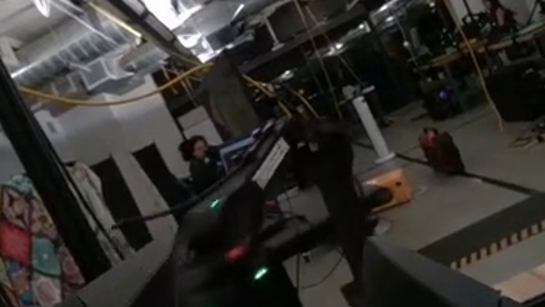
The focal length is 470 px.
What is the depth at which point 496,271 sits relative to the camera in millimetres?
2515

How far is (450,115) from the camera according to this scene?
550.8 cm

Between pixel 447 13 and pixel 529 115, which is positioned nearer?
pixel 529 115

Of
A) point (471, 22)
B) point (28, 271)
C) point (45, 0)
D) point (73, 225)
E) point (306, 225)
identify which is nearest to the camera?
point (73, 225)

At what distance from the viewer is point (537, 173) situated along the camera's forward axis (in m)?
3.471

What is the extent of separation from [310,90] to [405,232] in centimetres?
252.1

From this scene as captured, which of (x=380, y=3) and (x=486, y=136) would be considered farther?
(x=380, y=3)

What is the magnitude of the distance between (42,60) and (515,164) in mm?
4256

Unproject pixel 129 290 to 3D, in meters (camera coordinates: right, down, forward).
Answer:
(-0.023, 0.022, 0.073)

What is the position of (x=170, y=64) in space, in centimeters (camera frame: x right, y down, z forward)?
(-118.7, -102.7, 540.9)

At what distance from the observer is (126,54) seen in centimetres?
514.4

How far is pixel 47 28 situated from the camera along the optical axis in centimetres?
437.0

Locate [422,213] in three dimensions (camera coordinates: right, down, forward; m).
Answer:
(1.147, 0.468, 3.727)

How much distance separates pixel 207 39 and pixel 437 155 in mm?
2801

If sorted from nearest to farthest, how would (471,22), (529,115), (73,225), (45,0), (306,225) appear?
(73,225) < (306,225) < (45,0) < (529,115) < (471,22)

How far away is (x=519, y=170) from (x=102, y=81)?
423.7 cm

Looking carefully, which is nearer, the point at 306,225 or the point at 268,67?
the point at 306,225

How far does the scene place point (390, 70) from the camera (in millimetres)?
5539

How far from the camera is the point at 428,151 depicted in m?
4.426

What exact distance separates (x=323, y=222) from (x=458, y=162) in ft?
11.076

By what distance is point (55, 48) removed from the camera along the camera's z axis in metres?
4.389

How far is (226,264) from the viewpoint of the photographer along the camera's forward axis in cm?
45.9

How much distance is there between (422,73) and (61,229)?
17.551 ft
